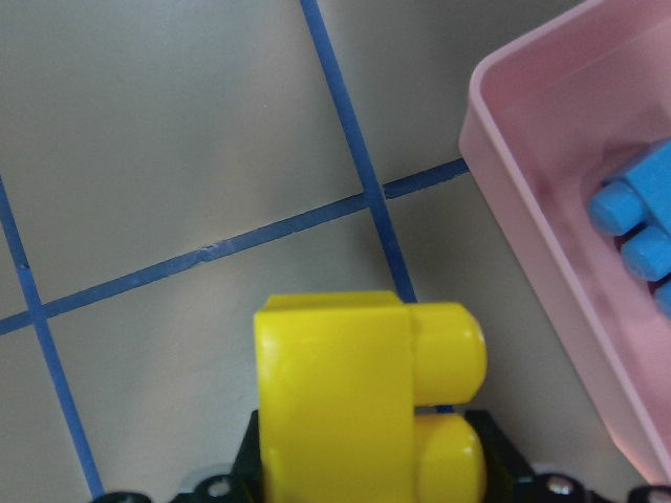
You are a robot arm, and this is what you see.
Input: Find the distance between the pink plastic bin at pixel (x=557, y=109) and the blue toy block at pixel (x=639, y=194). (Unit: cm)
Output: Just about 7.0 centimetres.
